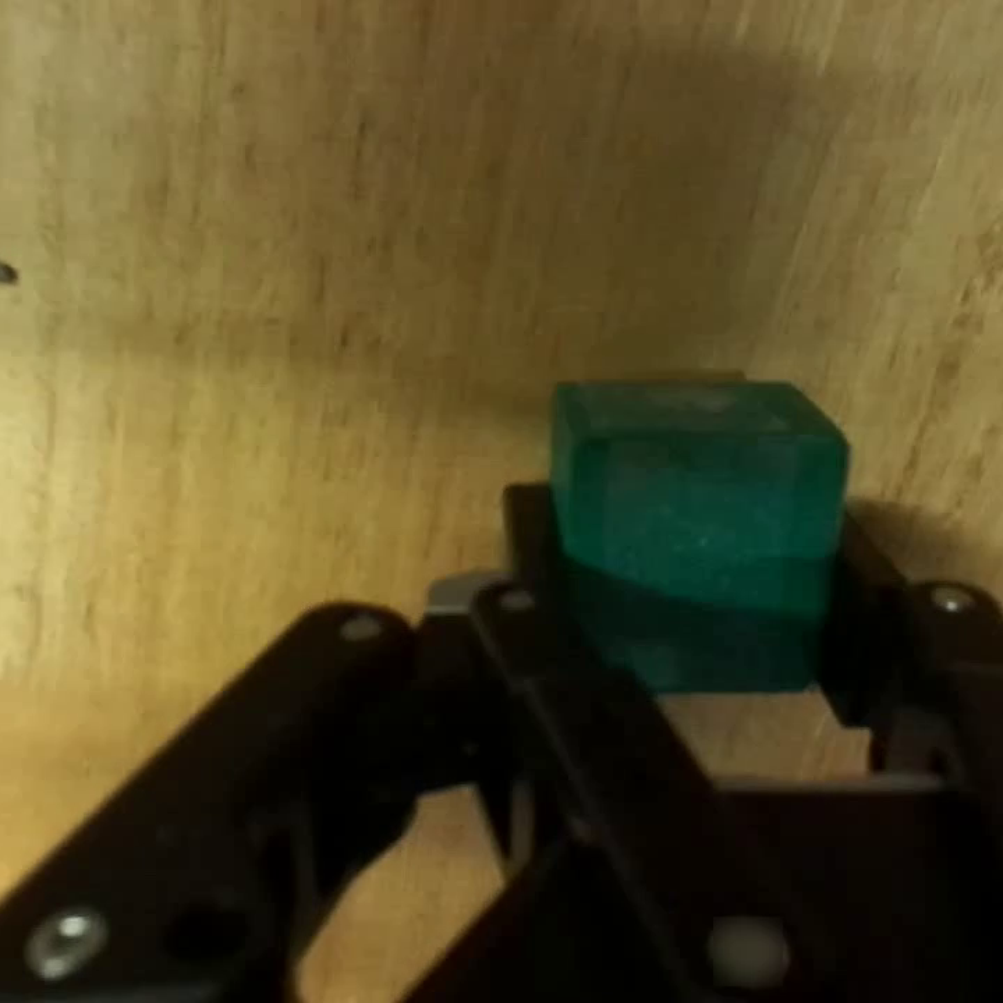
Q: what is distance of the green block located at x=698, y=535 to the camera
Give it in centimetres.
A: 14.0 centimetres
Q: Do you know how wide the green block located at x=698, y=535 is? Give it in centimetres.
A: 3.9 centimetres
